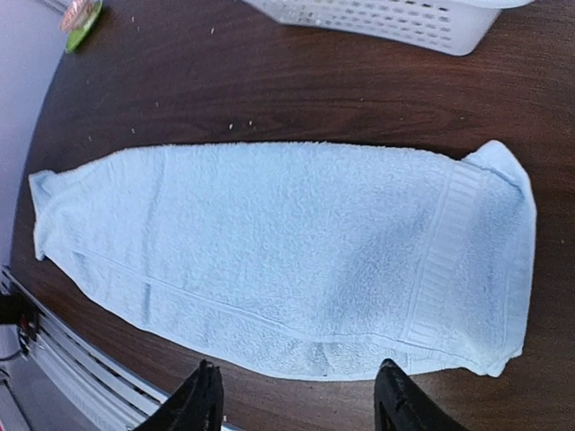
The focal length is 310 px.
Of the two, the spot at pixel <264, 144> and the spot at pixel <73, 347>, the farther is the spot at pixel <73, 347>.
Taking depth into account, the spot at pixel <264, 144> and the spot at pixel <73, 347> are 408 mm apart.
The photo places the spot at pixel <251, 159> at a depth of 251 mm.
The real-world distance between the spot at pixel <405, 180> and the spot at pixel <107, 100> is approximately 435 mm.
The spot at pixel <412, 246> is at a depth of 191 mm.
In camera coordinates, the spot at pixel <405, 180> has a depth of 196 mm.
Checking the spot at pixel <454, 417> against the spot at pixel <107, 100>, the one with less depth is the spot at pixel <454, 417>.
